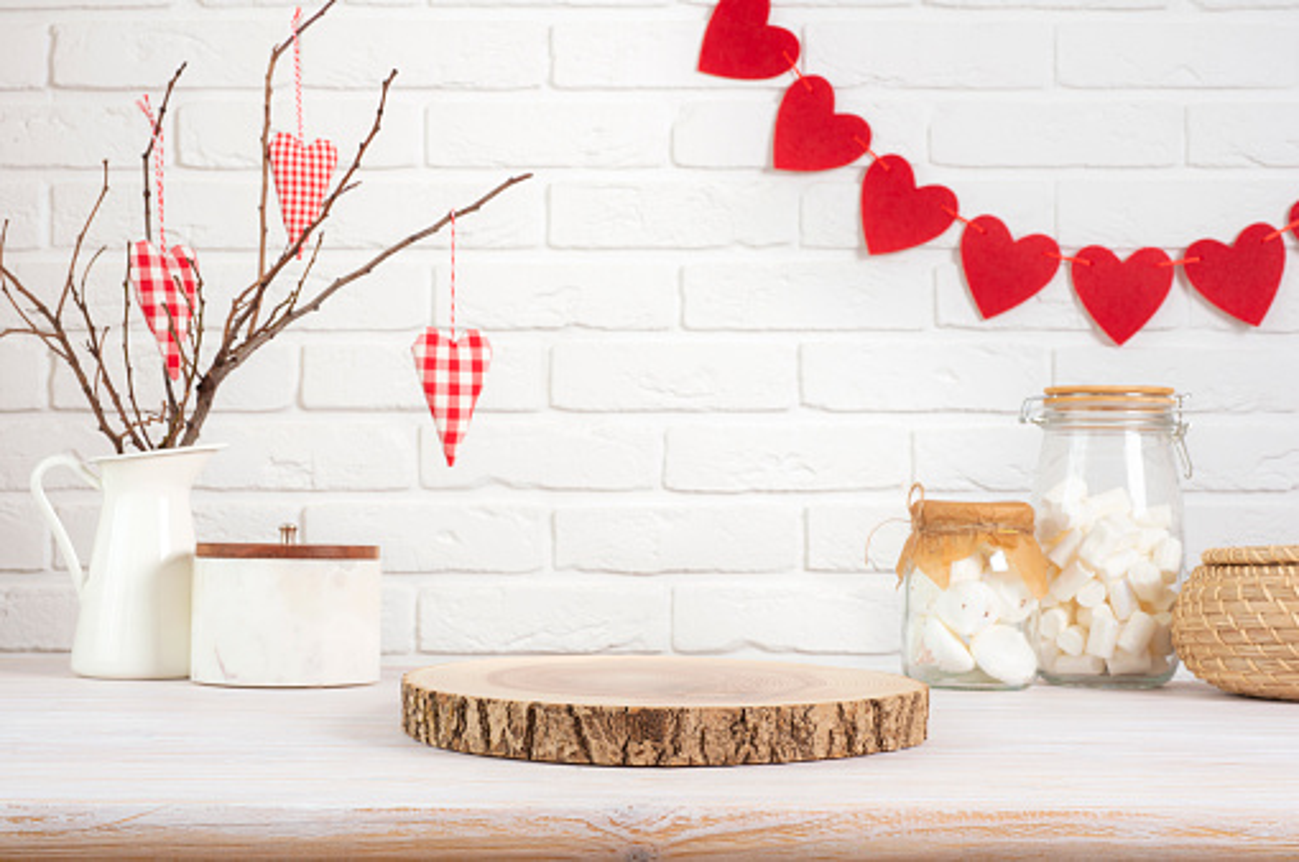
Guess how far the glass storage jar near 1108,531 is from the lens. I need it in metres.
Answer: Approximately 1.600 m.
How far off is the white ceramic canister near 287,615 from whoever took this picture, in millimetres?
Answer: 1535 mm, roughly.
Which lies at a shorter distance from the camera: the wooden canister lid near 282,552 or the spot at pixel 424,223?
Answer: The wooden canister lid near 282,552 is closest.
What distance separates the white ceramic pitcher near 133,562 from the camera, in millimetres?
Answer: It's about 1584 mm away.
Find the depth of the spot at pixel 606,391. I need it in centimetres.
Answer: Around 180.9 cm.
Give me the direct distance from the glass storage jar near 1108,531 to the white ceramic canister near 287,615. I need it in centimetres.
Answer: Roughly 61.3 cm in a straight line.
